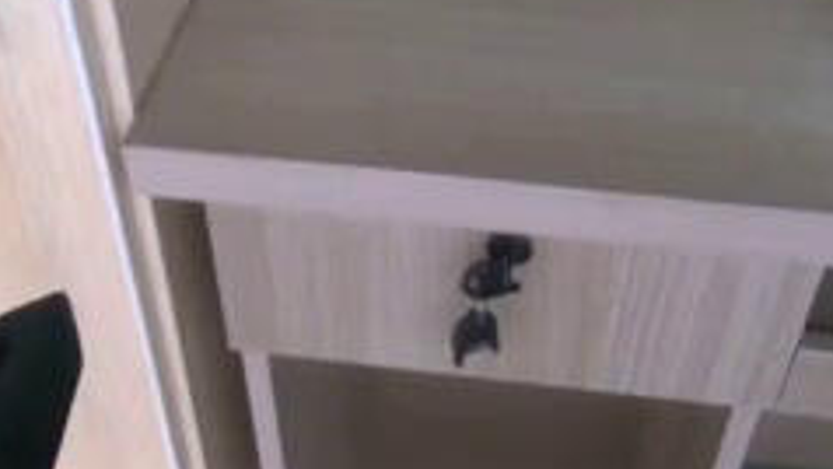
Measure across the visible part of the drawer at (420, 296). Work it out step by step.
Actual span ≈ 29.0 cm
Edges: (218, 274), (796, 339)
Span in the image = √((796 - 218)² + (339 - 274)²) = 582 px
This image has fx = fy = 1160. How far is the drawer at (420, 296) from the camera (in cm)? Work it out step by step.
Depth = focal length × actual span / span in the image = 1160 × 29.0 / 582 = 57.8 cm
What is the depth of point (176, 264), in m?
0.597
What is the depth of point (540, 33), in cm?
57.6
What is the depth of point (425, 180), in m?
0.506
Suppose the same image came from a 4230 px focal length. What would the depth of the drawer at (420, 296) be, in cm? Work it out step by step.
Depth = focal length × actual span / span in the image = 4230 × 29.0 / 582 = 210.8 cm
